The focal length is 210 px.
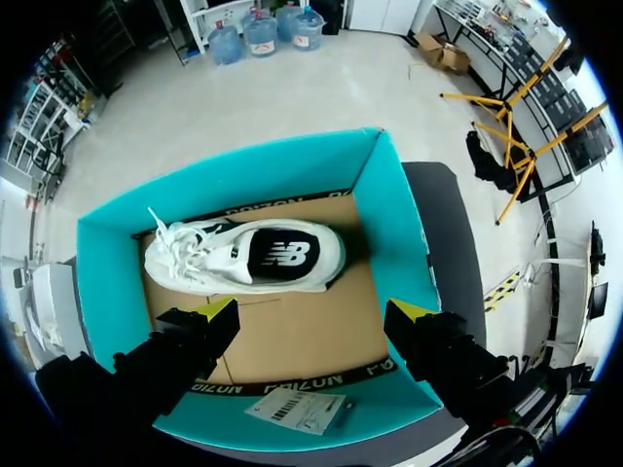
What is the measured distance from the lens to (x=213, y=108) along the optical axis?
1245mm

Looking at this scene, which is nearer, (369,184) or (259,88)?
(369,184)

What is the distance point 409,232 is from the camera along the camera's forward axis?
166mm

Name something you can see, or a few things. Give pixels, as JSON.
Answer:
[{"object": "teal shoebox", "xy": [108, 253]}, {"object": "white paper label", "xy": [297, 410]}]

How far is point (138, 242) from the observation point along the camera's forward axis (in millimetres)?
276

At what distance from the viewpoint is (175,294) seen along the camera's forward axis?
0.27 meters

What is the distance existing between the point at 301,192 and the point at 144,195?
0.20 metres

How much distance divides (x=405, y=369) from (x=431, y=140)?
1.52m

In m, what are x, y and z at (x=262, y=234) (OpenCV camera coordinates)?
(-0.064, 0.007, 0.253)

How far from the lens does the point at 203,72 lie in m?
1.34

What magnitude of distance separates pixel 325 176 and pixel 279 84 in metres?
1.52

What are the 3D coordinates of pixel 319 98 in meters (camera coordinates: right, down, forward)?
(0.046, -0.942, 1.271)

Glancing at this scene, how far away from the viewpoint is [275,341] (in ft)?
0.88

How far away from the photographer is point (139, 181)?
1.13 m

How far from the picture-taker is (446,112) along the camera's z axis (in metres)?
1.31

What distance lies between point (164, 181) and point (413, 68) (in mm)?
2310

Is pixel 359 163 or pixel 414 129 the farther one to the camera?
pixel 414 129

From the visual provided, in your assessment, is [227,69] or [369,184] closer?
[369,184]
